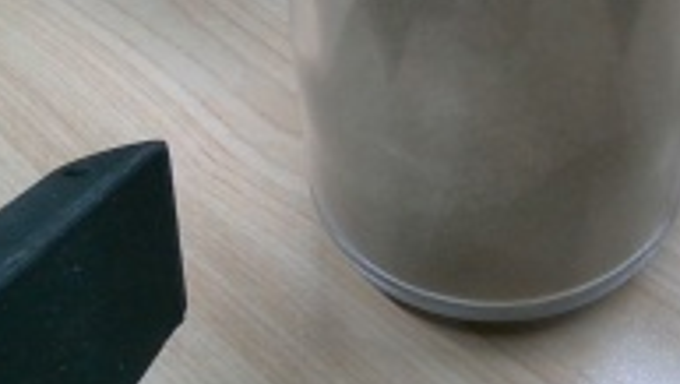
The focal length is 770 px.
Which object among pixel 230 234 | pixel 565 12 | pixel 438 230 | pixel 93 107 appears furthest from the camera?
pixel 93 107

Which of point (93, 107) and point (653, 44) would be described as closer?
point (653, 44)

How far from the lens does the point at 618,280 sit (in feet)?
0.356

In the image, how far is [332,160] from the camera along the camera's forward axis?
0.359 ft

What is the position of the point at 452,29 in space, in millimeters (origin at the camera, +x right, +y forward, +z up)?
(12, 81, 18)

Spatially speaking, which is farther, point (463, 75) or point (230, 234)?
point (230, 234)

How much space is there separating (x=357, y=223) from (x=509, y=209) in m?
0.025

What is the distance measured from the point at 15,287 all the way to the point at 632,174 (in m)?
0.071

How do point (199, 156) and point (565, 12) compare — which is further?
point (199, 156)

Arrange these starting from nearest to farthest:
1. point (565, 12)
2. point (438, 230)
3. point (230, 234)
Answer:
point (565, 12) < point (438, 230) < point (230, 234)

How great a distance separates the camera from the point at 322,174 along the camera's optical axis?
0.116 meters

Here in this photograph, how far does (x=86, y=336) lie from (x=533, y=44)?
53mm

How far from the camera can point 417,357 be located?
0.373ft

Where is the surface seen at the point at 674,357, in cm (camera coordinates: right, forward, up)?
(4.8, 10.7, -2.4)

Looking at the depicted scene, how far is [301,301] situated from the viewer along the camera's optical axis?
12.3cm

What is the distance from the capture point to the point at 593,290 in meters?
0.107

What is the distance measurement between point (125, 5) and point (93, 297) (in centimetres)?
11.4

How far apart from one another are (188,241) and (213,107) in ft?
0.100

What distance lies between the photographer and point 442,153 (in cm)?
9.4

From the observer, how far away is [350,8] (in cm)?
8.7

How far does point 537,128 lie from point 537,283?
0.027m

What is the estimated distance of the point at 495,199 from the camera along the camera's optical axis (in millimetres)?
96

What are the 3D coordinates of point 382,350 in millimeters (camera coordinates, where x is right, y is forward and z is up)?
(7, 115, -23)
